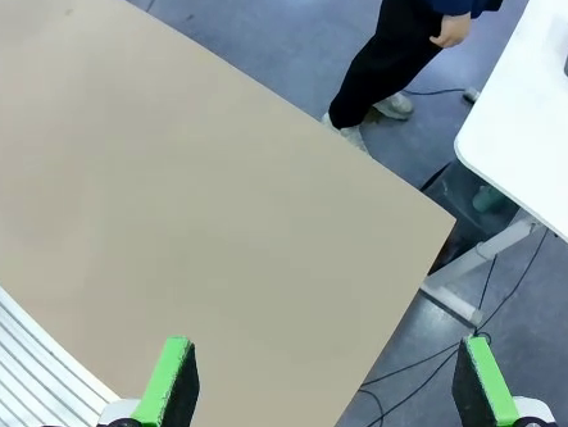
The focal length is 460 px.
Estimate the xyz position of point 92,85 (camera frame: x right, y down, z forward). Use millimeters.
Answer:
(-380, -254, 849)

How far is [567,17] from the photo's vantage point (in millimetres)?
1159

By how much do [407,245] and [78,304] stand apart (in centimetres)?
56.8

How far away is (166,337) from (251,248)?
0.665 feet

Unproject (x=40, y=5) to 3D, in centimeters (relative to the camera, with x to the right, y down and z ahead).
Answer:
(-57.7, -48.7, 91.6)

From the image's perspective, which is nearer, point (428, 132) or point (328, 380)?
point (328, 380)

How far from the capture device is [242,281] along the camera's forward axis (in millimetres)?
744

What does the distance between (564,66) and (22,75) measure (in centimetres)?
133.2

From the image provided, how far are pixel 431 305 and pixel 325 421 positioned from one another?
114.0 cm

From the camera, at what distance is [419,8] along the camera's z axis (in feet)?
3.590

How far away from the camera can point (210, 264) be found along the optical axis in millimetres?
747

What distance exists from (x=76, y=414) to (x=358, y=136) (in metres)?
1.509

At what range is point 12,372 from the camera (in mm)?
757

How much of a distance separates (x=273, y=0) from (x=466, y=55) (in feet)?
3.379

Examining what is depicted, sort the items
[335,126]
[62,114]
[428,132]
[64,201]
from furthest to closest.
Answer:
1. [428,132]
2. [335,126]
3. [62,114]
4. [64,201]

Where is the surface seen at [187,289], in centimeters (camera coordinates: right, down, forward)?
(-15.4, 12.0, 72.7)

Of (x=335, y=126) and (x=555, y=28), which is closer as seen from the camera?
(x=555, y=28)

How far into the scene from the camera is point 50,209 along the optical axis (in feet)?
2.445

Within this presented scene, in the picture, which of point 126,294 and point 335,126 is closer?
point 126,294

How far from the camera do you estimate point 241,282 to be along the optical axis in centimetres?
74.3

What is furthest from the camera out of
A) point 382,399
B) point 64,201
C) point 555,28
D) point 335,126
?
point 335,126

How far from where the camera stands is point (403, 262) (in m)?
0.792

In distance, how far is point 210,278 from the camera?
2.423 feet
